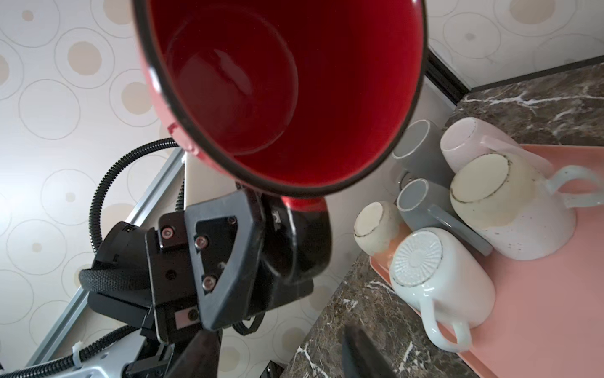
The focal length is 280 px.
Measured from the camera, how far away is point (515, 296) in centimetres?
33.8

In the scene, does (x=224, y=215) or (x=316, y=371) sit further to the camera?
(x=316, y=371)

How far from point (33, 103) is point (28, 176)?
128 millimetres

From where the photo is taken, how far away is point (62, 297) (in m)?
0.54

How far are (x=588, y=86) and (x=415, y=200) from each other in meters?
0.28

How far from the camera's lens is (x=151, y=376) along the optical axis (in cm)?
23.0

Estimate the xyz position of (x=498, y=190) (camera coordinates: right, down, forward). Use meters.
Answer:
(0.204, 0.001, 0.312)

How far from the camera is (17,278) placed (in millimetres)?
512

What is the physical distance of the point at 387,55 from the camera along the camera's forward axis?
0.11m

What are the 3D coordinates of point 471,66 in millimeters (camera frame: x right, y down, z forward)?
(353, -242, 616)

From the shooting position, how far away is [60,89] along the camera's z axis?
0.49m

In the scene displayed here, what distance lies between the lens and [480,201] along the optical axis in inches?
12.73

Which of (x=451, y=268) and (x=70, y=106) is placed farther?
(x=70, y=106)

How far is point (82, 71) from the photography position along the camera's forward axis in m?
0.50

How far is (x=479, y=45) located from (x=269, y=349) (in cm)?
74.1

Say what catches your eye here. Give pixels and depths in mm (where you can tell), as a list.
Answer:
- pink tray (597, 323): 273 mm
- handle (308, 235)

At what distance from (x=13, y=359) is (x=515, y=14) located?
1082 millimetres

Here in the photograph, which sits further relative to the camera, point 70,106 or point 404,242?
point 70,106
